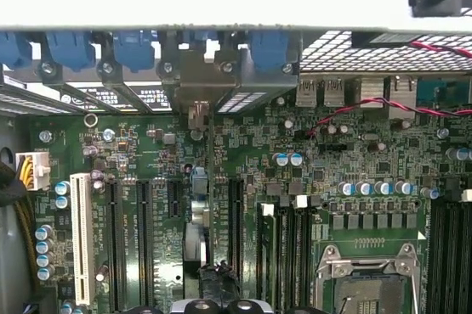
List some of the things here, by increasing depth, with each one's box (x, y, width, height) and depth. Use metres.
blue plastic clip: [46, 31, 49, 41], 0.100 m
blue plastic clip: [113, 31, 42, 42], 0.102 m
blue plastic clip: [249, 31, 39, 40], 0.103 m
blue plastic clip: [183, 31, 35, 12], 0.111 m
white power connector: [15, 152, 35, 39], 0.204 m
white PCI slot: [70, 173, 24, 133], 0.212 m
blue capacitor: [35, 225, 18, 16], 0.219 m
black memory slot: [167, 181, 16, 37], 0.223 m
black memory slot: [228, 179, 16, 100], 0.223 m
black memory slot: [136, 181, 19, 125], 0.226 m
black memory slot: [256, 203, 8, 96], 0.227 m
black memory slot: [105, 181, 22, 131], 0.228 m

